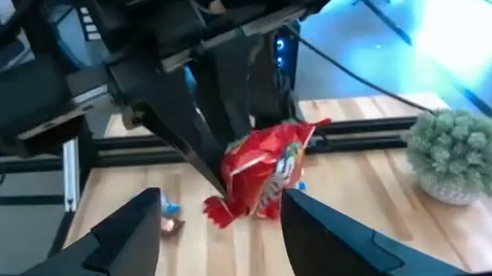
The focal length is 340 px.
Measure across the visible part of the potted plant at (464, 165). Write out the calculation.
Physical size ≈ 14.0 cm
Opposite edges: (463, 204), (466, 112)
Apparent size = sqrt((466 - 463)^2 + (204 - 112)^2) = 92 px
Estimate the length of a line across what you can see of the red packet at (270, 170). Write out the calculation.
Physical size ≈ 3.5 cm
Opposite edges: (228, 148), (295, 184)
Apparent size = sqrt((295 - 228)^2 + (184 - 148)^2) = 76 px
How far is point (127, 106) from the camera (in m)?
0.15
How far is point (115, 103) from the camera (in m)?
0.15
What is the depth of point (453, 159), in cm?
46.7
